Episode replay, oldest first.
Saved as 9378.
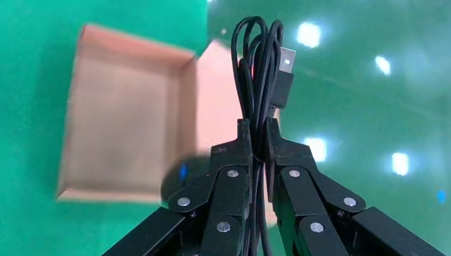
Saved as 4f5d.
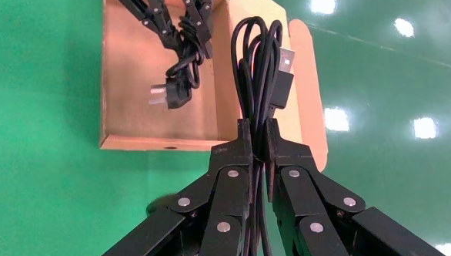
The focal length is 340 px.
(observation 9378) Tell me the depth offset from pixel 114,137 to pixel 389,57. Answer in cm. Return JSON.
{"value_cm": 143.9}
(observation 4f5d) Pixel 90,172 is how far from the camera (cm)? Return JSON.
{"value_cm": 42.2}
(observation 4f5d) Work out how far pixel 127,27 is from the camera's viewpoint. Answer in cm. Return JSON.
{"value_cm": 48.8}
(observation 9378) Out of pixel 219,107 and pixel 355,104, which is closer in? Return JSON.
{"value": "pixel 219,107"}
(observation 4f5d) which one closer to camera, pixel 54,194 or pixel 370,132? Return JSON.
{"value": "pixel 54,194"}
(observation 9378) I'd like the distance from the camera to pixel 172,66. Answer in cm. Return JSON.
{"value_cm": 55.2}
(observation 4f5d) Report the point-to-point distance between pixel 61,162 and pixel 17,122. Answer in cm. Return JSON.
{"value_cm": 6.8}
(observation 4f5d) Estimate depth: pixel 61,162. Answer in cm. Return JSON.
{"value_cm": 41.0}
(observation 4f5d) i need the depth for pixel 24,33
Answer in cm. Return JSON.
{"value_cm": 42.6}
